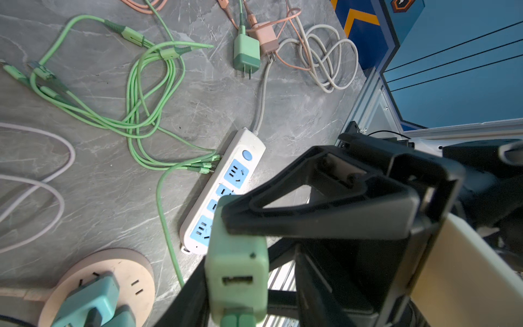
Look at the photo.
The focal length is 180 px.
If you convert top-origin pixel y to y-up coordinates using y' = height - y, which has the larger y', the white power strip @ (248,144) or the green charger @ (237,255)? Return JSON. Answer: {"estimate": "the white power strip"}
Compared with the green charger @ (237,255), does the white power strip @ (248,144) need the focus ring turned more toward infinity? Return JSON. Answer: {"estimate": "yes"}
